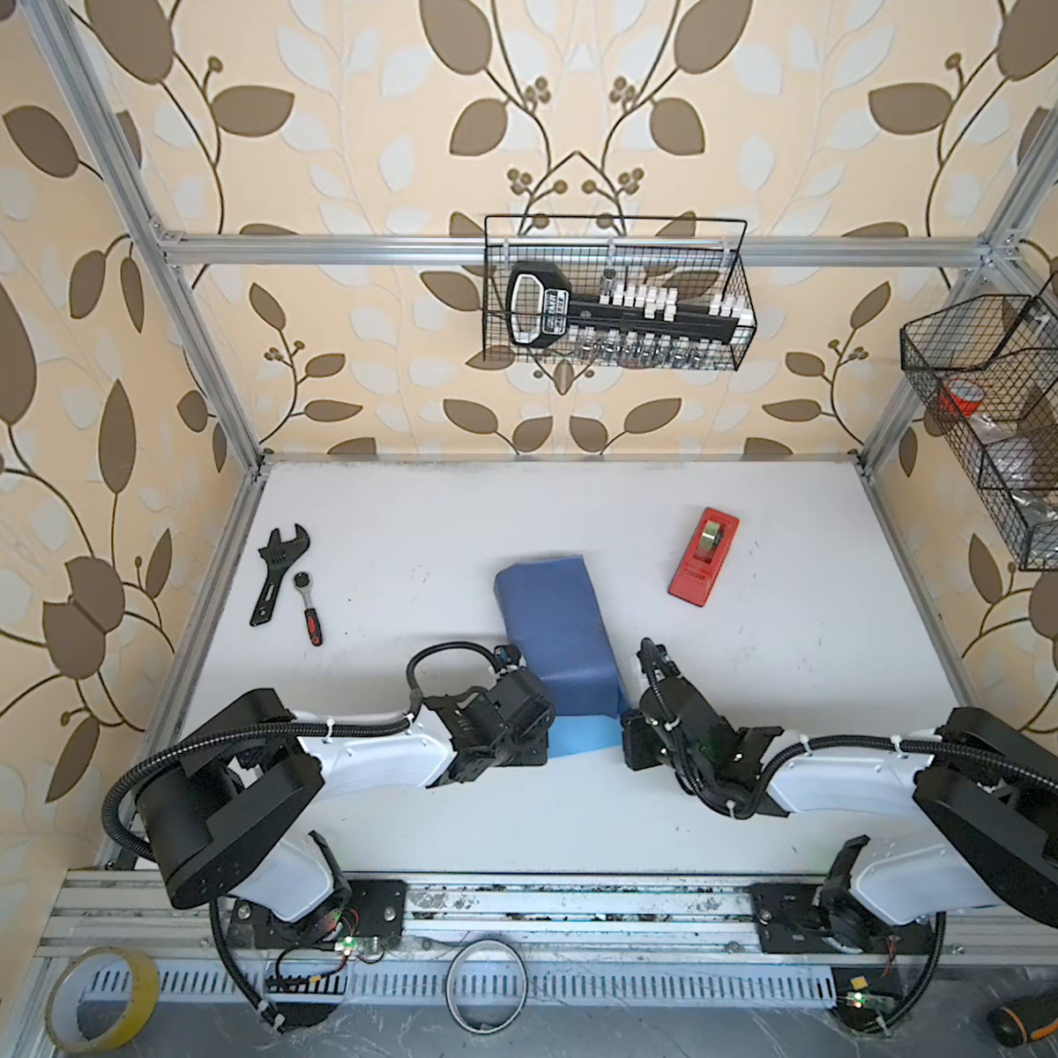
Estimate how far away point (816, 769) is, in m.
0.57
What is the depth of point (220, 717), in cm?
47.9
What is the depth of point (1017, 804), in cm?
47.6
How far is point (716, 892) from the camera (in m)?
0.78
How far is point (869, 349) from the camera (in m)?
1.08
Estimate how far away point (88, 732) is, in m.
0.83
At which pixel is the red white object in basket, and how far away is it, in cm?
(957, 399), 81.5 cm
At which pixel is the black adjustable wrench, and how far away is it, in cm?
(277, 555), 107.3 cm
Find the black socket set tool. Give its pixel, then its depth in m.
(622, 324), 0.868 m
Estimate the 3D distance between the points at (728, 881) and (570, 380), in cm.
78.1
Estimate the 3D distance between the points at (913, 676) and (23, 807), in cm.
115.2
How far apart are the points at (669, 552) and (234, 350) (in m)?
0.80
